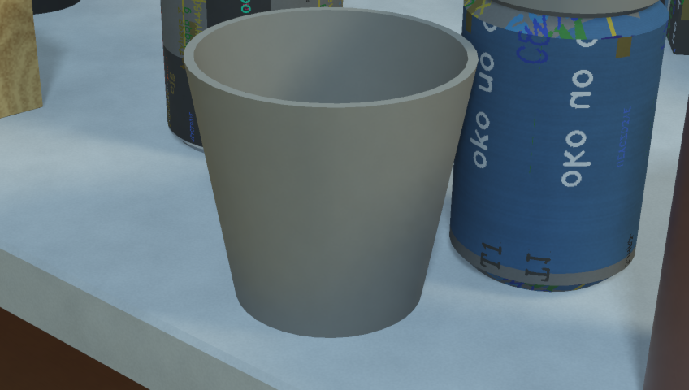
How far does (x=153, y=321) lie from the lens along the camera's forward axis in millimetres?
370

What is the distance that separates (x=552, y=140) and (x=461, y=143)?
3.5cm

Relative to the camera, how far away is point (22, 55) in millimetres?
507

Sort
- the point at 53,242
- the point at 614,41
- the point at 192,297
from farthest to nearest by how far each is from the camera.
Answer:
the point at 53,242 → the point at 192,297 → the point at 614,41

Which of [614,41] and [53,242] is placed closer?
[614,41]

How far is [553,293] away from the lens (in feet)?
1.268

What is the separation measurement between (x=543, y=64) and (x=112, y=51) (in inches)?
11.81

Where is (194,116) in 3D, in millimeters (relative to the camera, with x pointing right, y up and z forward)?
(-60, 31, 471)

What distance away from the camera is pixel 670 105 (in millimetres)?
535

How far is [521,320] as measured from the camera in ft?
1.219

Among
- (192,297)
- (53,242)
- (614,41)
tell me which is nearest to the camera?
(614,41)

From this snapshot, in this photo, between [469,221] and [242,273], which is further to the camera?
[469,221]

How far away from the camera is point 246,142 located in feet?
1.075

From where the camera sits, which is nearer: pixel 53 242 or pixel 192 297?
pixel 192 297

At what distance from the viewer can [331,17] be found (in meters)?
0.389

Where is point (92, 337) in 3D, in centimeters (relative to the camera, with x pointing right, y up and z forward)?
(-8.5, -4.8, 39.4)

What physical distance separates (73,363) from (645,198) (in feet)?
3.613

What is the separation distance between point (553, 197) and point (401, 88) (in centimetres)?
6.3

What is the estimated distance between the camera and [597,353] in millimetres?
356

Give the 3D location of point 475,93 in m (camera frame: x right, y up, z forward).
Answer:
(0.041, 0.032, 0.368)

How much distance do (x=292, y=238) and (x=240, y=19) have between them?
0.266ft

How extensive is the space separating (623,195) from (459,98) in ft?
0.237

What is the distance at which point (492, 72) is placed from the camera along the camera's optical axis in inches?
14.11
